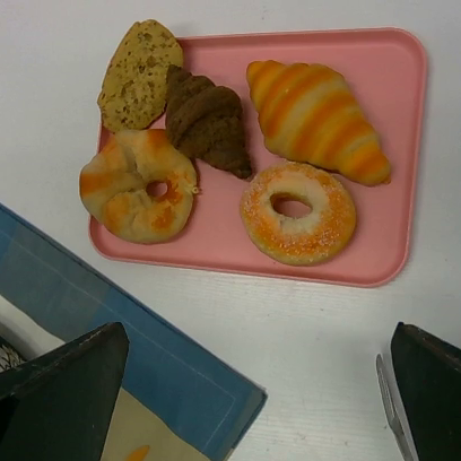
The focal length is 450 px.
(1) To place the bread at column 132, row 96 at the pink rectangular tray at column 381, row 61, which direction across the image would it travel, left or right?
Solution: right
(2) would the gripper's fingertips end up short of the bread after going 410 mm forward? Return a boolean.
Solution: false
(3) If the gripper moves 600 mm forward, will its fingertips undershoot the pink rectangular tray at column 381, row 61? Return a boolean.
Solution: false
